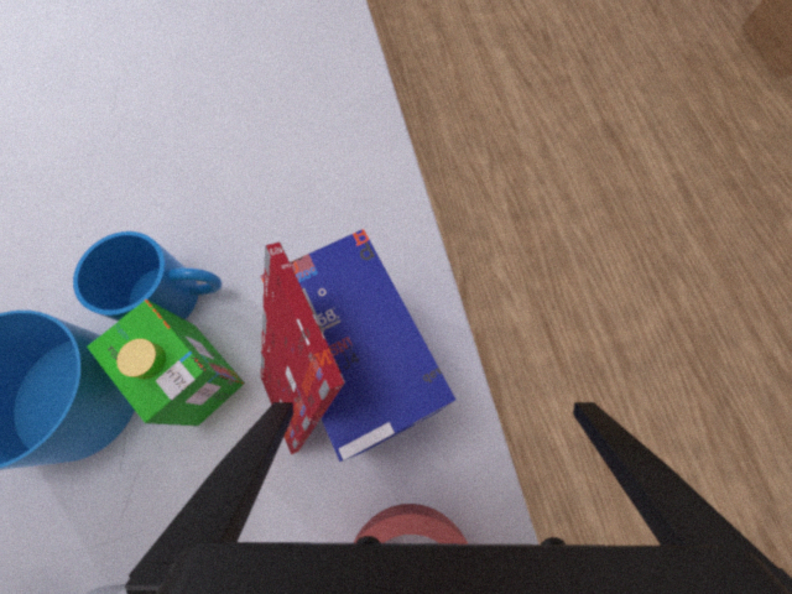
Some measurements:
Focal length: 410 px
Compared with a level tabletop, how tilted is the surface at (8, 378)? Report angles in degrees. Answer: 88°
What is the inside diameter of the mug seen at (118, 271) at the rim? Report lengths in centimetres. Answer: 7 cm
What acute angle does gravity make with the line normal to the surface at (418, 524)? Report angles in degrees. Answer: 0°
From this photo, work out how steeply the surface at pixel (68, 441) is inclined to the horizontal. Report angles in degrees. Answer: 88°
